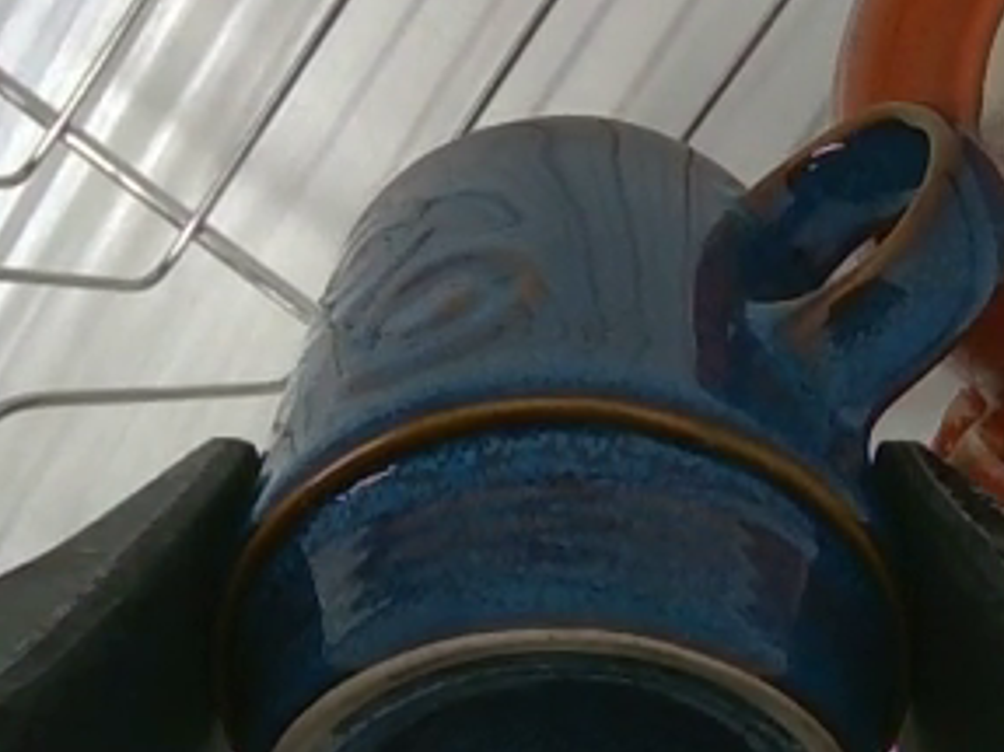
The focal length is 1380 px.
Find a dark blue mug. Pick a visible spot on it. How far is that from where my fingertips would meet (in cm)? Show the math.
Where the fingertips would meet: at (570, 467), depth ~ 14.9 cm
Dark blue mug: at (561, 620), depth ~ 9.6 cm
Forward = object depth - fingertip depth = 9.6 - 14.9 = -5.3 cm
Right of the fingertips ~ 0.1 cm
Down from the fingertips ~ 0.4 cm
Straight-line distance = sqrt(forward**2 + right**2 + down**2) = sqrt((-5.3)**2 + 0.1**2 + 0.4**2) = 5.3 cm
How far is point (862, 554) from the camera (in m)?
0.11
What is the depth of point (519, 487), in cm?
10.4
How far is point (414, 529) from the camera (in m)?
0.10
